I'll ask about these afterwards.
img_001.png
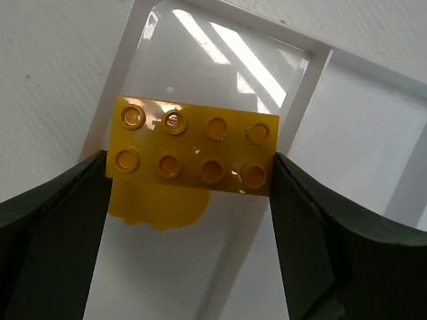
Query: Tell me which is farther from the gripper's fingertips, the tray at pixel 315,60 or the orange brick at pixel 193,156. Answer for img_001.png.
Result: tray
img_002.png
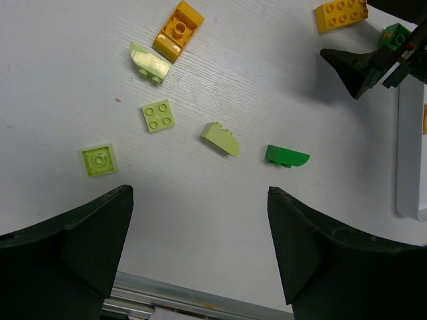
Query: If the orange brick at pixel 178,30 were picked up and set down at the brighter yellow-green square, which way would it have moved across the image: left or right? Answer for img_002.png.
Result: left
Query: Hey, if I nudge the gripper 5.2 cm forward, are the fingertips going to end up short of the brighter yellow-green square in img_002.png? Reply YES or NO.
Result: YES
